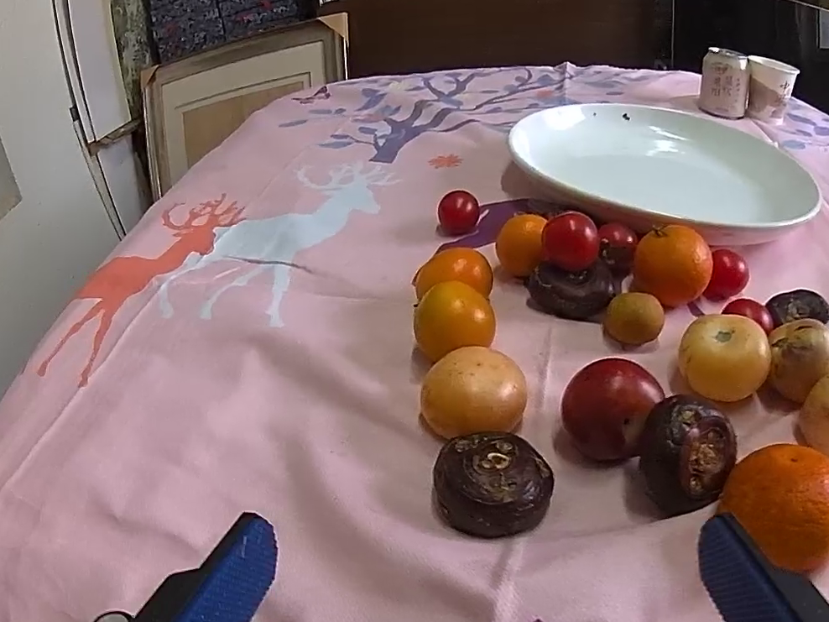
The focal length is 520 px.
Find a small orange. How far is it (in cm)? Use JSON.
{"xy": [518, 248], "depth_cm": 28.1}
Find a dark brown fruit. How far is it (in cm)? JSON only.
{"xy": [491, 483], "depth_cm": 17.2}
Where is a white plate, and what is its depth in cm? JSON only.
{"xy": [635, 164], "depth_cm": 41.0}
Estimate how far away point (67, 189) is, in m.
0.973
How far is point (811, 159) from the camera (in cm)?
46.0
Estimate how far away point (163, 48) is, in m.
1.152
